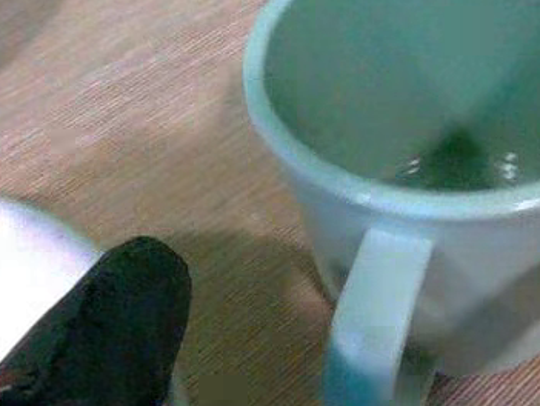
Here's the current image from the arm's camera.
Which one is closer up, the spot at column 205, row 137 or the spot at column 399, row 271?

The spot at column 399, row 271

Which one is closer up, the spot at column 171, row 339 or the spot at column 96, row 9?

The spot at column 171, row 339

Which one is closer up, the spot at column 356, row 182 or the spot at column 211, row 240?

The spot at column 356, row 182

